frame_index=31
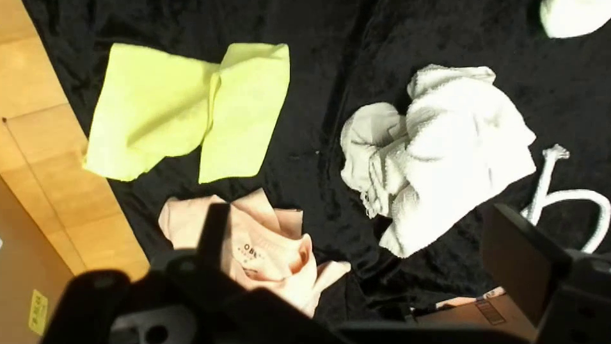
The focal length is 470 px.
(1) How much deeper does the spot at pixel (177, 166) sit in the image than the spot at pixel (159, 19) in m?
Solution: 0.075 m.
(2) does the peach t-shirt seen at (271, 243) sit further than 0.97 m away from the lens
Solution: No.
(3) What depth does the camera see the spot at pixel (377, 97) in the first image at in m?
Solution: 0.584 m.
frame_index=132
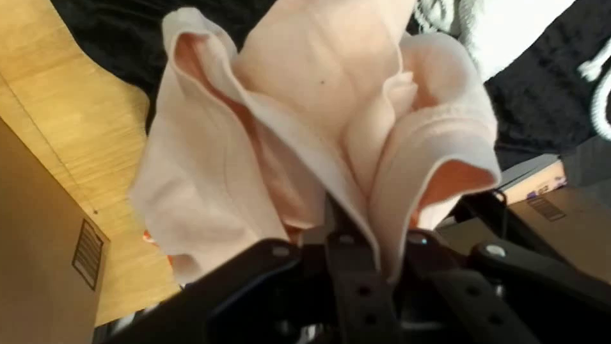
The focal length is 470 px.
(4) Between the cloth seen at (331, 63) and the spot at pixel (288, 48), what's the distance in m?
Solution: 0.016 m.
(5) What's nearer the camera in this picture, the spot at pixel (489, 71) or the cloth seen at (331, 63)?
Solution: The cloth seen at (331, 63).
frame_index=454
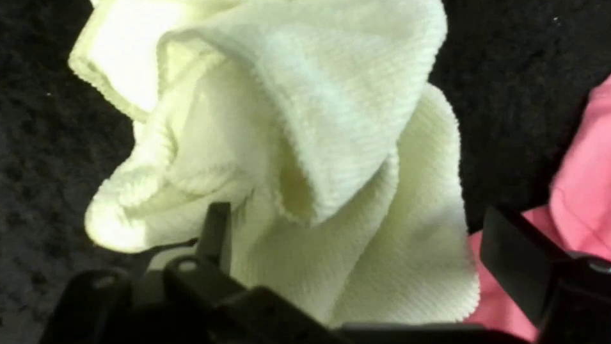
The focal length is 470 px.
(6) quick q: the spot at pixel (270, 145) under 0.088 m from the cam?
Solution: No.
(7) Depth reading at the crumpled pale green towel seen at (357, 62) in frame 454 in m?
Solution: 0.141 m.
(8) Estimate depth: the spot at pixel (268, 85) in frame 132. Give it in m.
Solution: 0.167 m.
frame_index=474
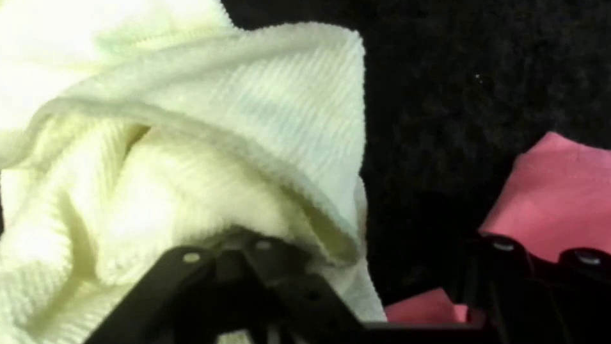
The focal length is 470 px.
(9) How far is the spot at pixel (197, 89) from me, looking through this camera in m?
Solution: 0.134 m.
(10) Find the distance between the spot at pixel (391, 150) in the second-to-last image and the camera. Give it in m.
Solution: 0.145 m.
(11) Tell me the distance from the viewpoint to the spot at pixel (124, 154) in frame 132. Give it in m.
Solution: 0.464 m.
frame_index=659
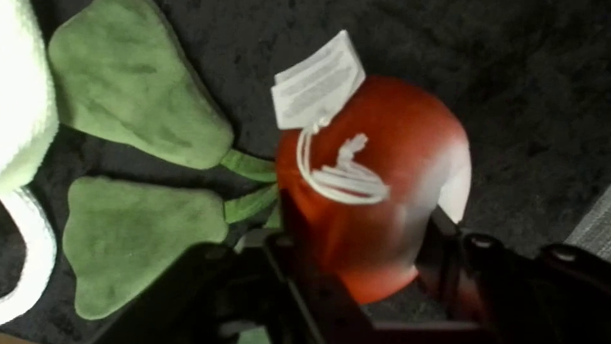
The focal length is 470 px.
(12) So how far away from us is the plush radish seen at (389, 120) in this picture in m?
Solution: 0.148 m.
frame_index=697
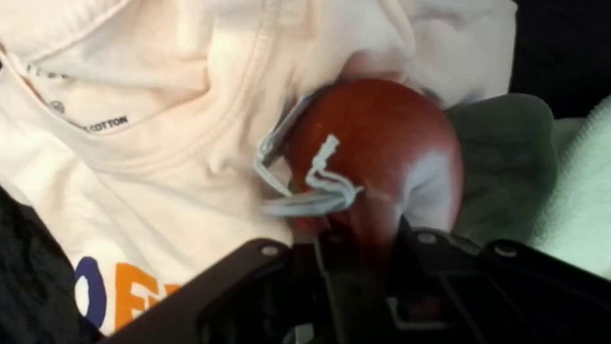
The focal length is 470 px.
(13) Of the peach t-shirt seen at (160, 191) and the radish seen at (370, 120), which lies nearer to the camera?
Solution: The radish.
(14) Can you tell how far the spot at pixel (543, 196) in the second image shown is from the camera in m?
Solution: 1.131 m.
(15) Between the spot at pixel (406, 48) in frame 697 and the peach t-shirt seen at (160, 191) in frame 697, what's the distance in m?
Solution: 0.107 m.
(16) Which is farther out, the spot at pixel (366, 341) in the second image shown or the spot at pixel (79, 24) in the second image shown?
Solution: The spot at pixel (79, 24) in the second image shown.
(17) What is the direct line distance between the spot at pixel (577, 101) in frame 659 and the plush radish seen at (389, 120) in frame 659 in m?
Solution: 0.099 m.
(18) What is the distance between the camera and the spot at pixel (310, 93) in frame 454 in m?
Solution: 0.130 m.
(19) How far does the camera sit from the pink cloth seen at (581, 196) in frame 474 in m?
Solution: 0.188 m.
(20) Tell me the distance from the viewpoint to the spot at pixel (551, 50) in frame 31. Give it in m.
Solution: 0.607 m.
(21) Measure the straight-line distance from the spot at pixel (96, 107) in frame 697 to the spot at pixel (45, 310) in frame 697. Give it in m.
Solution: 0.247 m.
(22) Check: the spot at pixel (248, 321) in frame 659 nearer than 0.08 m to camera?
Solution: No.
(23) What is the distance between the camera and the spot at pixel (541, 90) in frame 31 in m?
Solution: 0.630 m.
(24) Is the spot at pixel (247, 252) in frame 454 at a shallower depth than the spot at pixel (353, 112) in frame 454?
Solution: No.
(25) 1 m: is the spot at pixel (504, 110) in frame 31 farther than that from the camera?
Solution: No.
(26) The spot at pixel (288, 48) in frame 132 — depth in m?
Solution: 0.165 m.
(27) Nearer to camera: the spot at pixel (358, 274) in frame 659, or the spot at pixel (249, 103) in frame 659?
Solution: The spot at pixel (358, 274) in frame 659.
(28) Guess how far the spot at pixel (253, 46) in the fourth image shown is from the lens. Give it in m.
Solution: 0.146 m.
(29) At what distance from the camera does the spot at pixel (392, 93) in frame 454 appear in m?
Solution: 0.141 m.
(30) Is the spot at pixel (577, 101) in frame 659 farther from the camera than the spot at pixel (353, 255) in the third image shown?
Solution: Yes.
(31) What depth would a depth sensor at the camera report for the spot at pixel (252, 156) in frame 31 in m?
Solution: 0.559 m.
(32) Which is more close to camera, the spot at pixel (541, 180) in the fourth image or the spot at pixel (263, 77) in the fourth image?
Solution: The spot at pixel (263, 77) in the fourth image.
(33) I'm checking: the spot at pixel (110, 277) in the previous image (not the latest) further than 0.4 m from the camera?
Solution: No.
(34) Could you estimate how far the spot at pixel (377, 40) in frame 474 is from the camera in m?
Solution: 0.195 m.
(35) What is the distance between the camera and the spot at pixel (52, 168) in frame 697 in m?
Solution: 0.201 m.
